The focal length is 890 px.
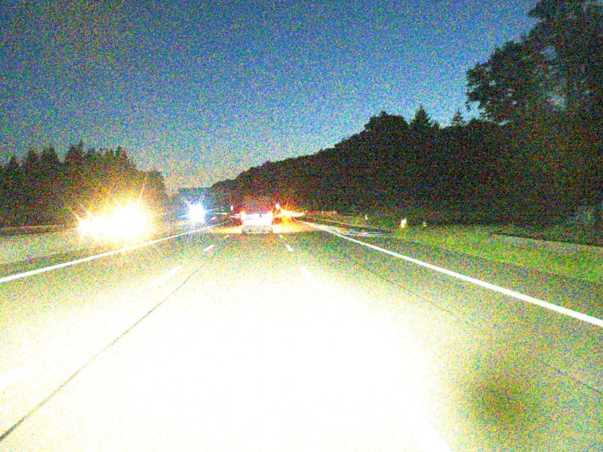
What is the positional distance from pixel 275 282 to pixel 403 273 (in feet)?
15.3

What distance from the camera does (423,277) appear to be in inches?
889

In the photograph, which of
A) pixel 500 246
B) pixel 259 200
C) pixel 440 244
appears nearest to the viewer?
pixel 500 246

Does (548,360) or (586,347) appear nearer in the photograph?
(548,360)

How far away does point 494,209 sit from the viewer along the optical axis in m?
74.9

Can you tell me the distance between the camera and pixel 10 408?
23.5ft

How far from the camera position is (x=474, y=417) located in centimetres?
719

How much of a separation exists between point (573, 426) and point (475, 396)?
1.22m

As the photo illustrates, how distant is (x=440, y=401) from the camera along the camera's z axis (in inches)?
303

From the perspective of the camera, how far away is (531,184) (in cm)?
6902

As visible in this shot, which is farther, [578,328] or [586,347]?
[578,328]

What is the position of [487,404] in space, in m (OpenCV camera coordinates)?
(1.55, 1.42, 7.56)

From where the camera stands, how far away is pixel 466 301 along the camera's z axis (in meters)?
16.6

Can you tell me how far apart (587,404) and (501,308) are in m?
7.78

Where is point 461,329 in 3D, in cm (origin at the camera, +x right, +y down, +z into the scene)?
(224, 137, 1261)

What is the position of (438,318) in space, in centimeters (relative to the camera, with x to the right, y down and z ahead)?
(211, 136, 1390)

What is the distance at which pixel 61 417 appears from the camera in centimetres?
687

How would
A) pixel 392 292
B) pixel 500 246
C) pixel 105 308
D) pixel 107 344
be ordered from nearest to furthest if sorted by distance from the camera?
1. pixel 107 344
2. pixel 105 308
3. pixel 392 292
4. pixel 500 246

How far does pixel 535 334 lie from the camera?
12.1 m

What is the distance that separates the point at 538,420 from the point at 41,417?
388 centimetres

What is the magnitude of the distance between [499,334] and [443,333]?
74 centimetres

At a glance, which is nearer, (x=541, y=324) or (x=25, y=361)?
(x=25, y=361)

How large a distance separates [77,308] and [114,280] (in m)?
6.18
